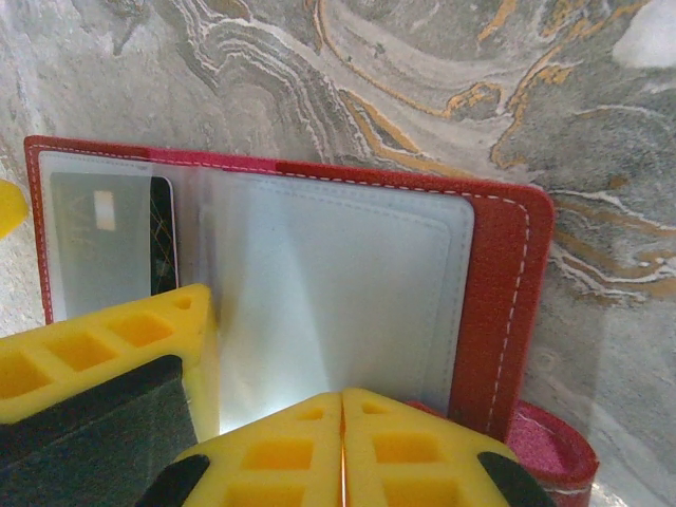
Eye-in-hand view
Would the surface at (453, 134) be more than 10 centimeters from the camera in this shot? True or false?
false
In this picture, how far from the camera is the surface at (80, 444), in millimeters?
It's 56 millimeters away.
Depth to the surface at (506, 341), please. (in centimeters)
That's 7.6 centimeters.
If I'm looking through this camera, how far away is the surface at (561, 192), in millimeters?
Close to 72 millimeters.
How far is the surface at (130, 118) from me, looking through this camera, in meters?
0.121 meters.
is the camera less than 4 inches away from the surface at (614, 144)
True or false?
true
